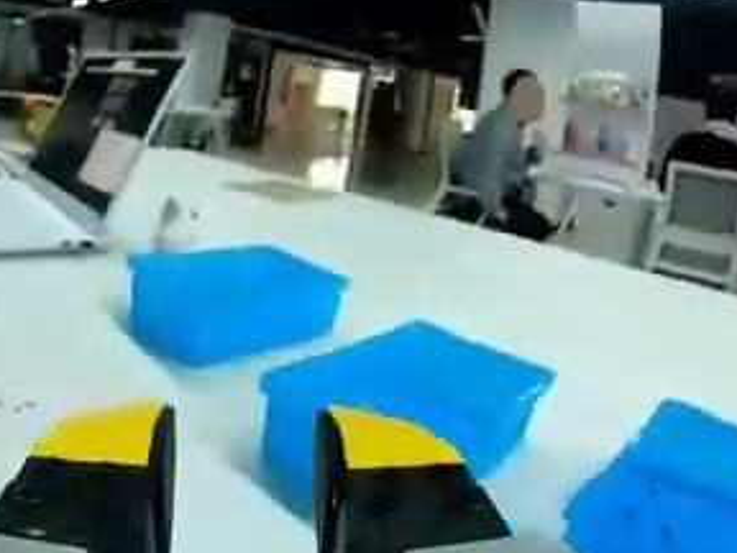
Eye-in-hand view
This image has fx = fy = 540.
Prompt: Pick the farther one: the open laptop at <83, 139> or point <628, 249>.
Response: Point <628, 249>.

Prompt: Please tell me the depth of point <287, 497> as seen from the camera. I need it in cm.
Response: 28 centimetres.

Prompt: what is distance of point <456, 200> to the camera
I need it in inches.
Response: 107 inches.

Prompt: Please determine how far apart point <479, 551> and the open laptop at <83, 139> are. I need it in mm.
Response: 764 millimetres.

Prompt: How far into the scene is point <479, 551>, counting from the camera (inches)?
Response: 3 inches.

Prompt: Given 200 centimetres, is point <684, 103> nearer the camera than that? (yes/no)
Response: No.

